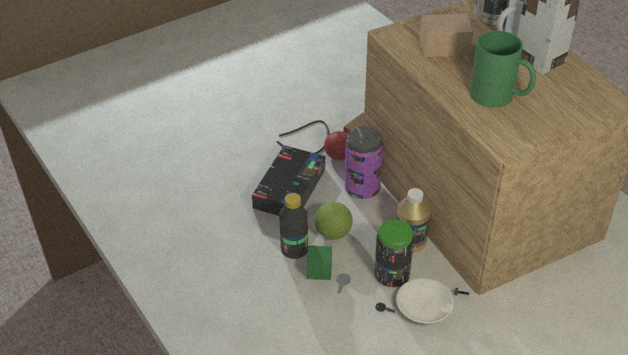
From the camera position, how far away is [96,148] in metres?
1.942

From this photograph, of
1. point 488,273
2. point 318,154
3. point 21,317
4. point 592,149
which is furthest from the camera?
point 21,317

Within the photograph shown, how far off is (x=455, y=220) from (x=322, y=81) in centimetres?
65.4

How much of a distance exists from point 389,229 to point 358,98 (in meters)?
0.569

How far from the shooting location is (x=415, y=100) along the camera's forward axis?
158.7 centimetres

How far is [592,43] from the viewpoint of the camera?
11.664 ft

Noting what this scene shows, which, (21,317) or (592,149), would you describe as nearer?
(592,149)

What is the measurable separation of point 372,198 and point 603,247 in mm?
480

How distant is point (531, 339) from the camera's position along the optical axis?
1546mm

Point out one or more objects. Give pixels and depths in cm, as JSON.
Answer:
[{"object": "jar", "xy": [363, 163], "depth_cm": 173.6}, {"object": "mug", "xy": [498, 69], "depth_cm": 144.5}]

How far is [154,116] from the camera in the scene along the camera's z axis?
6.639ft

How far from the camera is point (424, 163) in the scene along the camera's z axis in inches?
64.45

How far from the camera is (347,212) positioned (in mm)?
1700

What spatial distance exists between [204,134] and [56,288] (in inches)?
37.48

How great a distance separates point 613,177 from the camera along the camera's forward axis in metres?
1.584

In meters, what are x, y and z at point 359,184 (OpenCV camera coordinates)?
(0.095, 0.015, 1.779)

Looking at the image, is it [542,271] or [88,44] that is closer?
[542,271]

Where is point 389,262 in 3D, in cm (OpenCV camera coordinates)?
(14.0, 15.9, 158.5)
